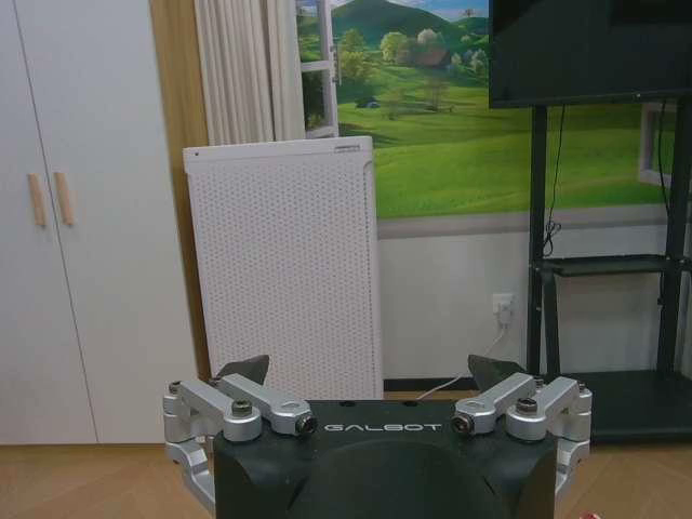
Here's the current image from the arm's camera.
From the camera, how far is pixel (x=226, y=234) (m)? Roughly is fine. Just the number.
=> 1.3
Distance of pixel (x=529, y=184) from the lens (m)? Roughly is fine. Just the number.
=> 1.7
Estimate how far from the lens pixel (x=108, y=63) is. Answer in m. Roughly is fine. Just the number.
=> 1.2
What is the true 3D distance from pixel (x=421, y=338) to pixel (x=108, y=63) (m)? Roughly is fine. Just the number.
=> 1.5
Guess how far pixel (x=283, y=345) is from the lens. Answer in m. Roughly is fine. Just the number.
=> 1.4
